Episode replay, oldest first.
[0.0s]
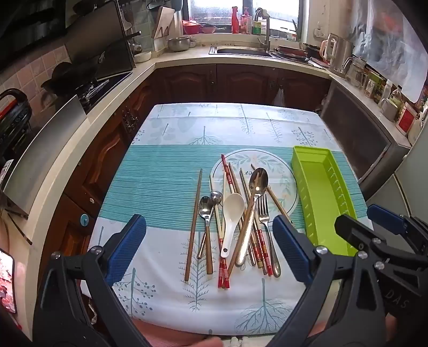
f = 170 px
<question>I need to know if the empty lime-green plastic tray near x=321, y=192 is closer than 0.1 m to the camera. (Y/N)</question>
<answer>N</answer>
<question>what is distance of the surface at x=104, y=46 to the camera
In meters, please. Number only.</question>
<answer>0.515</answer>
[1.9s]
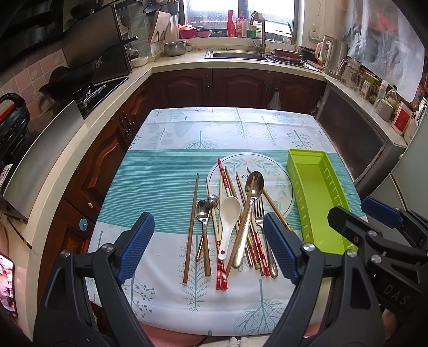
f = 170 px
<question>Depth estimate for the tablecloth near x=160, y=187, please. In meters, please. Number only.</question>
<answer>0.362</answer>
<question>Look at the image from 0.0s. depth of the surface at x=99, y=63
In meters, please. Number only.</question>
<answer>0.448</answer>
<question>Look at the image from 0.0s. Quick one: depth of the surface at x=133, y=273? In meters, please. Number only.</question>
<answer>0.232</answer>
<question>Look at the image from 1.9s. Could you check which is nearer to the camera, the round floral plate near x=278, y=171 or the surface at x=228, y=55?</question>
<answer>round floral plate near x=278, y=171</answer>
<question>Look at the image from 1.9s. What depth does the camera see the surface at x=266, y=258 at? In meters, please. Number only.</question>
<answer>0.258</answer>
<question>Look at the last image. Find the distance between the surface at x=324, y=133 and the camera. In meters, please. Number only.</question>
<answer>0.504</answer>
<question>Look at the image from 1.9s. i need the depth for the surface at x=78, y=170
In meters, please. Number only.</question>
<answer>0.340</answer>
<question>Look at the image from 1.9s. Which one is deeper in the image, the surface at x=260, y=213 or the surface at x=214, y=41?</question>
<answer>surface at x=214, y=41</answer>
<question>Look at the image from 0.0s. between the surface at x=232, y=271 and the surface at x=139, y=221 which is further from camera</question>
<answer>surface at x=232, y=271</answer>
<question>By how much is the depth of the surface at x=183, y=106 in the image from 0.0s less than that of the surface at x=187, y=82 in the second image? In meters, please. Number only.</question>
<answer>0.271</answer>
